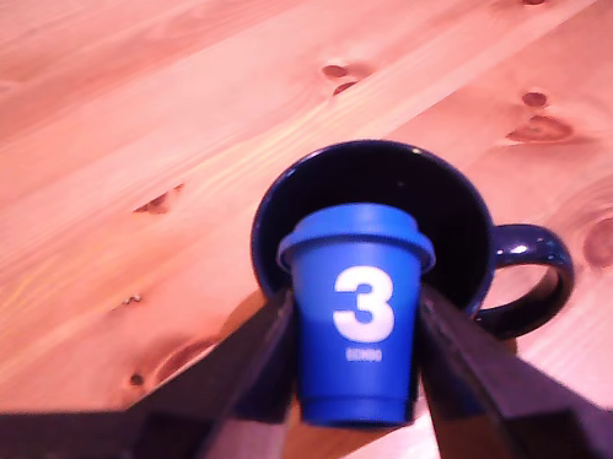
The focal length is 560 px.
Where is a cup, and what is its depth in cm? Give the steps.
Location: (356, 258)
Edge pixels: (354, 204), (360, 423)
Size in the image = sqrt((360 - 354)^2 + (423 - 204)^2) = 219 px
Physical size: about 4.2 cm
Distance from the camera = focal length * physical size / size in the image = 560 * 4.2 / 219 = 10.7 cm
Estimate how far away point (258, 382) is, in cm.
9.4
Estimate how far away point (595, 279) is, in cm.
27.8
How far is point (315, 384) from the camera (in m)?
0.108
